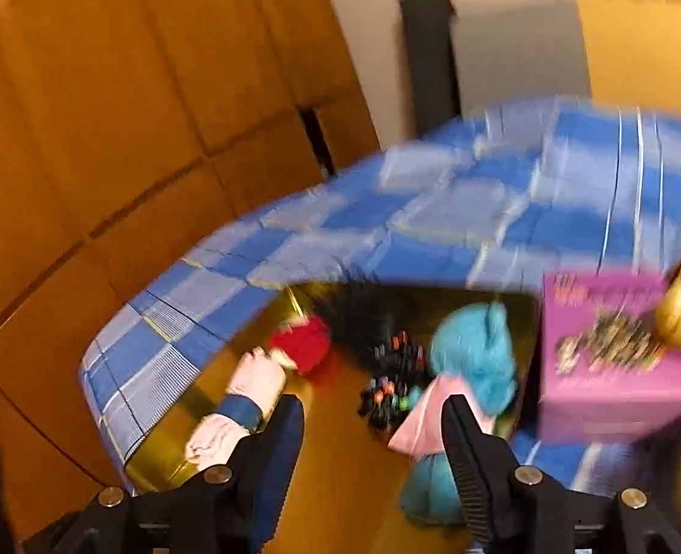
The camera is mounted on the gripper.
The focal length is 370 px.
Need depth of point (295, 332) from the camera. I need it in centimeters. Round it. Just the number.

35

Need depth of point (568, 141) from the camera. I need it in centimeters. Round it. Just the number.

52

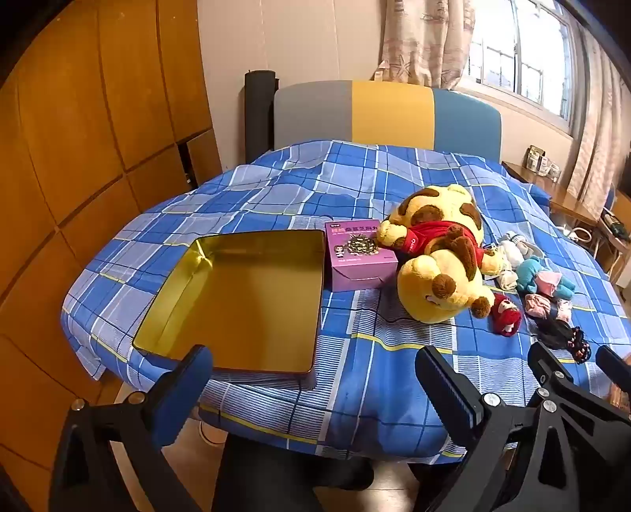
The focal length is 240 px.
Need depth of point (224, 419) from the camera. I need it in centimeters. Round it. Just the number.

26

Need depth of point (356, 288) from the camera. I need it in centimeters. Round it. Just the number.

39

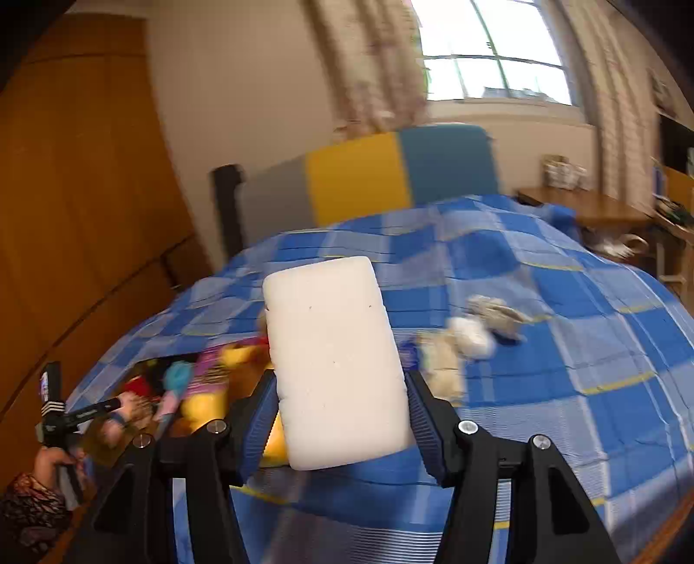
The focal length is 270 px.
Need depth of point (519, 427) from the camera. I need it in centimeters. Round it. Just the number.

23

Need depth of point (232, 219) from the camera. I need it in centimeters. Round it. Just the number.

122

